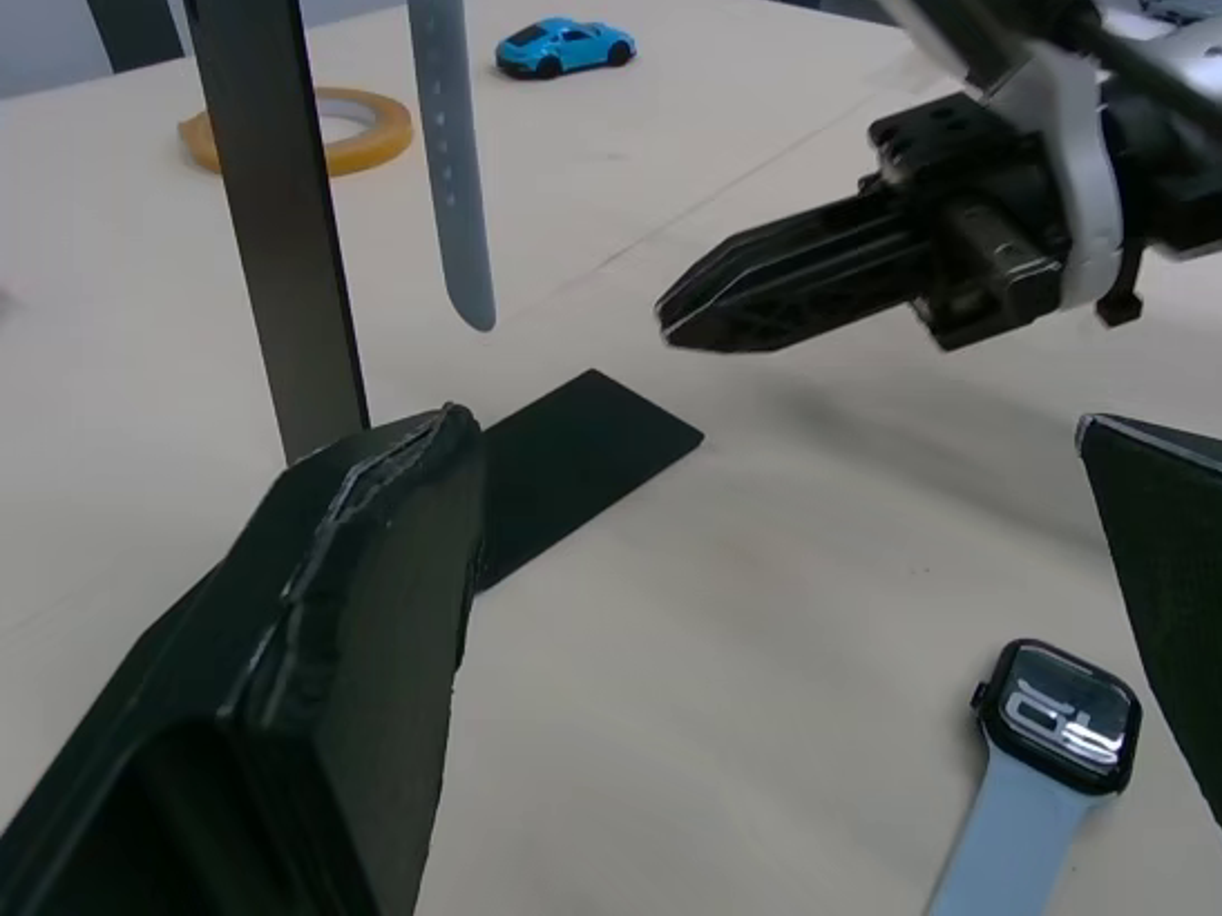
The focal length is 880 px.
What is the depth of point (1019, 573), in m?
0.25
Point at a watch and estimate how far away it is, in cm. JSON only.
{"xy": [1060, 720], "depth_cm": 19.9}
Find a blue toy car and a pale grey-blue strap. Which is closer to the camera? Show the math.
Blue toy car: pixel (559, 45), depth ≈ 58.4 cm
Pale grey-blue strap: pixel (1006, 861), depth ≈ 18.6 cm
Depths: 18.6 < 58.4
Answer: pale grey-blue strap
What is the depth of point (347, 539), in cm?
6.4
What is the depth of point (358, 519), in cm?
6.6
